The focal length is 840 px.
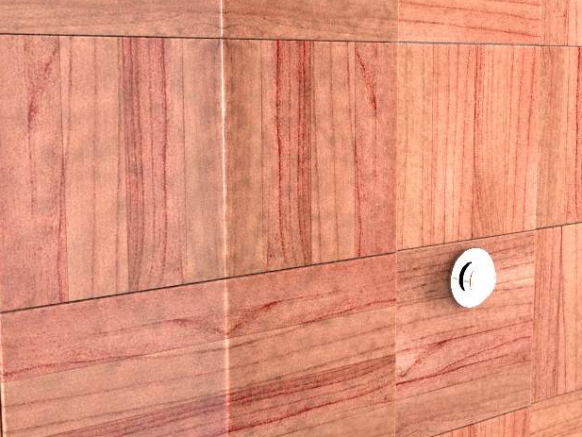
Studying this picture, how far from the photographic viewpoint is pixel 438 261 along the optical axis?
2.51 ft

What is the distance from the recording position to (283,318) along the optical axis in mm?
1011

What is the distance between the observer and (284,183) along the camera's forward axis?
0.98 metres

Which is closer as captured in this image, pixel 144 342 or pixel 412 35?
pixel 412 35

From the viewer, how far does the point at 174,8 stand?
40.6 inches

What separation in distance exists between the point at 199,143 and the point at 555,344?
0.56m

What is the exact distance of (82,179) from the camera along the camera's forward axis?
100cm

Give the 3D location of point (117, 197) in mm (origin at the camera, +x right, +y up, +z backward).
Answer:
(-213, 26, -1029)

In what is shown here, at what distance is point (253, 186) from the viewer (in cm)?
104

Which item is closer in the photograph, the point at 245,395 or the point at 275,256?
the point at 275,256

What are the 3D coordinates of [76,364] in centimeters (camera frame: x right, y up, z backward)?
(-26, -18, -103)

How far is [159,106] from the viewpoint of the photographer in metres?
1.04

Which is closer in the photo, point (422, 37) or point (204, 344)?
point (422, 37)

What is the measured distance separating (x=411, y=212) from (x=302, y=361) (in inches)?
10.9

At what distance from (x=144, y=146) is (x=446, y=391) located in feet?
1.59

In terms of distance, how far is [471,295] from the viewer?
73 cm

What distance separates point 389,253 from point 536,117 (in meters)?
0.23

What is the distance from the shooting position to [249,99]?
103cm

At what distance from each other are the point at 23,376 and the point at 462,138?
597 mm

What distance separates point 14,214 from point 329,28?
42cm

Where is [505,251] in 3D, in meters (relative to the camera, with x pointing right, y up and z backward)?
(0.18, -0.03, -0.69)

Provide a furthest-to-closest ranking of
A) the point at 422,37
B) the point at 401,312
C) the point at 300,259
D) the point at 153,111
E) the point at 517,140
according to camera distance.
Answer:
the point at 153,111 → the point at 300,259 → the point at 401,312 → the point at 422,37 → the point at 517,140

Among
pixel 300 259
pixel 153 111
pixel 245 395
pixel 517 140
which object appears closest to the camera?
pixel 517 140
